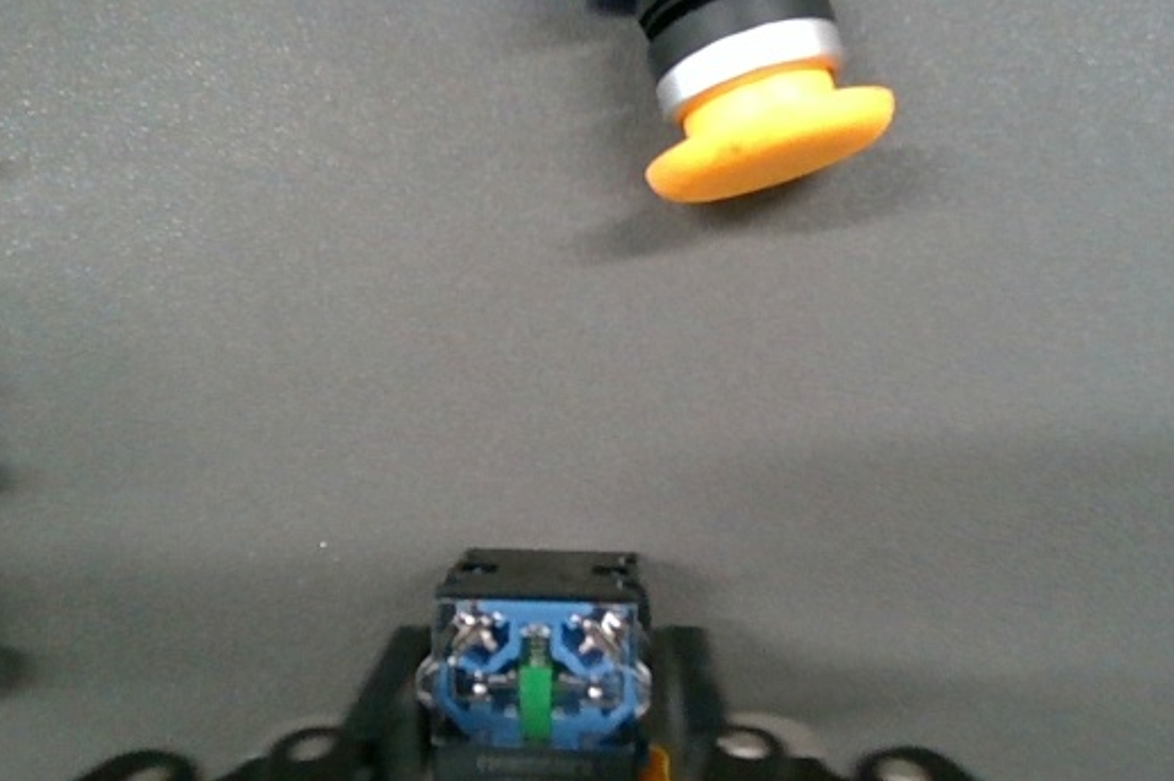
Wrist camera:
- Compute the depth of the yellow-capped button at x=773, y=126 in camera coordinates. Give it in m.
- about 0.128 m
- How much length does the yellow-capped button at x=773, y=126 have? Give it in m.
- about 0.037 m
